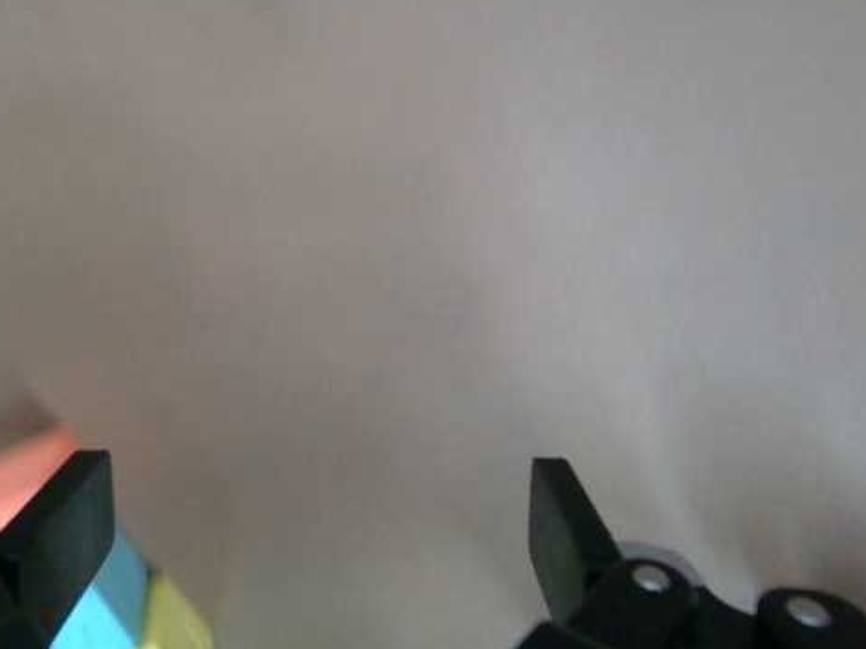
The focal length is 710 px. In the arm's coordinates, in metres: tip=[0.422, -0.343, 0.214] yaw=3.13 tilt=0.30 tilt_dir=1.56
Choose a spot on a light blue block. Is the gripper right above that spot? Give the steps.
Light blue block: pixel (107, 620)
Spot straight below the gripper: (345, 182)
Error right in the image ≈ -0.143 m
Error up in the image ≈ -0.245 m
Image right, in the arm's axes = (cos(yaw), sin(yaw)) = (cos(3.13), sin(3.13)) = (-1.000, 0.012)
Image up, in the arm's axes = (-sin(yaw), cos(yaw)) = (-0.012, -1.000)
Move = error right × image right + error up × image up = -0.143 × (-1.000, 0.012) + (-0.245) × (-0.012, -1.000) = (0.146, 0.243) m
Target = tip + move = (0.422, -0.343) + (0.146, 0.243) = (0.568, -0.100) m
Distance to move = √(0.146² + 0.243²) = 0.283 m
Lined up (within 0.02 m)? 0.283 ≥ 0.02, so no
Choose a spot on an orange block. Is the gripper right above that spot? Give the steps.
Orange block: pixel (4, 481)
Spot straight below the gripper: (345, 182)
Error right in the image ≈ -0.203 m
Error up in the image ≈ -0.171 m
Image right, in the arm's axes = (cos(yaw), sin(yaw)) = (cos(3.13), sin(3.13)) = (-1.000, 0.012)
Image up, in the arm's axes = (-sin(yaw), cos(yaw)) = (-0.012, -1.000)
Move = error right × image right + error up × image up = -0.203 × (-1.000, 0.012) + (-0.171) × (-0.012, -1.000) = (0.205, 0.169) m
Target = tip + move = (0.422, -0.343) + (0.205, 0.169) = (0.627, -0.174) m
Distance to move = √(0.205² + 0.169²) = 0.266 m
Lined up (within 0.02 m)? 0.266 ≥ 0.02, so no
